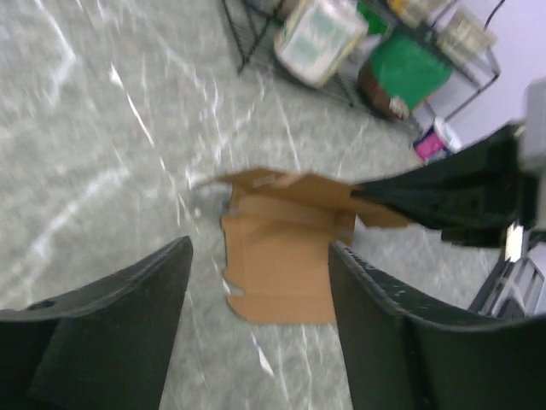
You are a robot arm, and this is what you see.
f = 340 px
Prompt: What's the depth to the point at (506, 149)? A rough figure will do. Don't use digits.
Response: nineteen centimetres

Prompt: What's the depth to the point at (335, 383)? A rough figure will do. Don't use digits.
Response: twenty-nine centimetres

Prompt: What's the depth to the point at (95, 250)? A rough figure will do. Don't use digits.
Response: twenty-four centimetres

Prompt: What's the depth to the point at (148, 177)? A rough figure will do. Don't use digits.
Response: twenty-nine centimetres

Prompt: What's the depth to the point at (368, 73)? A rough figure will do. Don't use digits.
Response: fifty-eight centimetres

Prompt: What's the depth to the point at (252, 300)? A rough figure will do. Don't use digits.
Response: twenty-nine centimetres

